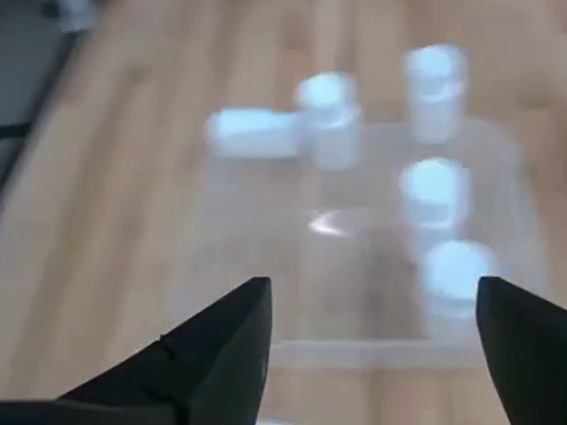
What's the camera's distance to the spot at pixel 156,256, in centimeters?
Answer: 39
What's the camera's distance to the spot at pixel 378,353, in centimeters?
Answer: 31
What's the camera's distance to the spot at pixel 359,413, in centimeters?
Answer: 29
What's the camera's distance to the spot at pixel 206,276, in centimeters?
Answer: 37
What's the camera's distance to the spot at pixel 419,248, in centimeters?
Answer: 32
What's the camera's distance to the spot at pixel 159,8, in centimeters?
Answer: 60
